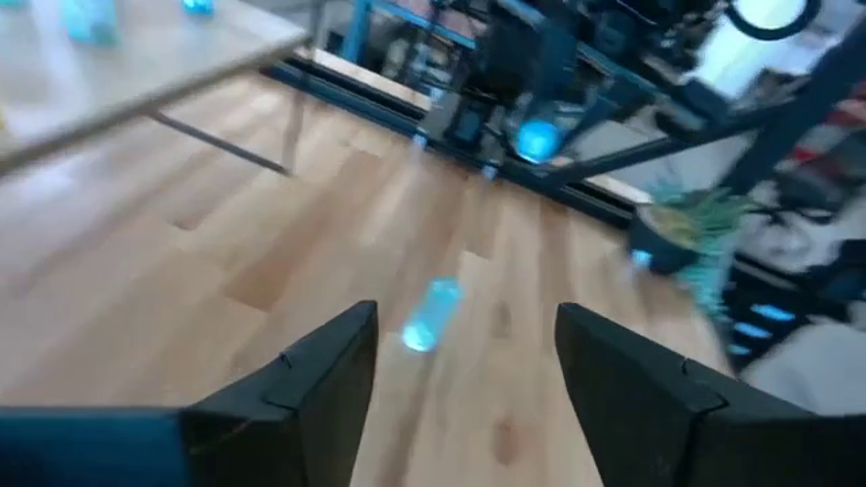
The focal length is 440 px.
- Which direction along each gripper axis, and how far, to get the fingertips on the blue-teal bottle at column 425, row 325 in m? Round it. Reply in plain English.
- I'd say 0.02 m left, 0.11 m down and 0.19 m forward.
